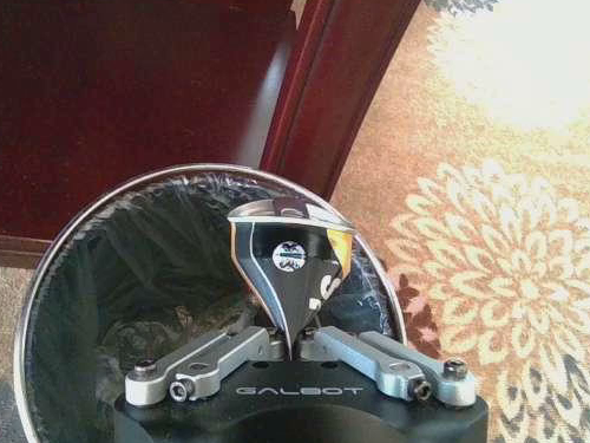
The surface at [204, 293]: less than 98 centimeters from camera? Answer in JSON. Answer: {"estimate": true}
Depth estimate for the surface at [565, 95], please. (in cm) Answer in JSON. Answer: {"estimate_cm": 98.0}
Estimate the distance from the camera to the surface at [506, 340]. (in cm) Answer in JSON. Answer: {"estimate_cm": 64.8}
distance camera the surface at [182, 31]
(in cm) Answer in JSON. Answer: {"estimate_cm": 65.5}
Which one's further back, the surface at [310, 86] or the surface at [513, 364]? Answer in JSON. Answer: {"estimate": "surface at [513, 364]"}
